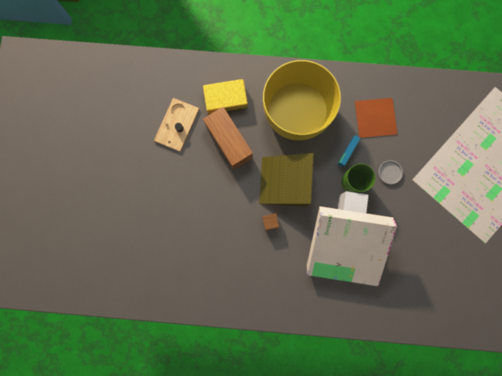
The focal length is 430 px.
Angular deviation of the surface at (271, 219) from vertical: 90 degrees
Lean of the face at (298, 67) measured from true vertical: 3 degrees
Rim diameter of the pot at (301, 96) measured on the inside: 0.158 m
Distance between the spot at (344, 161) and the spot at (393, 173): 0.121 m
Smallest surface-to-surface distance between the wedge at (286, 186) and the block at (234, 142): 0.021 m
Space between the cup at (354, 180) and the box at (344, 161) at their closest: 0.013 m
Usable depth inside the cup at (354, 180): 0.065 m
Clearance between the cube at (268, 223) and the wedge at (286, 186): 0.021 m
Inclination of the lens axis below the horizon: 82 degrees
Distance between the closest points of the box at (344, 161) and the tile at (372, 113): 0.008 m
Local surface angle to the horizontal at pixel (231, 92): 0 degrees
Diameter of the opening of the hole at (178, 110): 0.033 m
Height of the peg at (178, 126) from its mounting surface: 0.019 m
